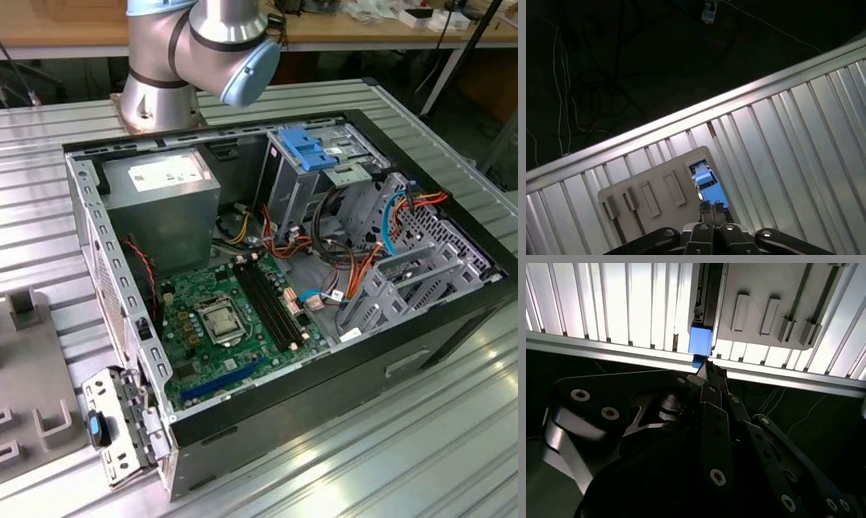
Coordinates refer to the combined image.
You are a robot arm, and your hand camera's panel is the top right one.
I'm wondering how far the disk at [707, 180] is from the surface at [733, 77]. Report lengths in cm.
Approximately 108.6 centimetres
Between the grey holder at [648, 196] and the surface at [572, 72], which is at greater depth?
The surface at [572, 72]
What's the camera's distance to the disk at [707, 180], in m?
Approximately 0.211 metres
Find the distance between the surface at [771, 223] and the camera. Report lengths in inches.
Approximately 14.6 inches
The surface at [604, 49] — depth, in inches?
Approximately 47.4 inches
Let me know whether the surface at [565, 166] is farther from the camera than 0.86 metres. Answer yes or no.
No
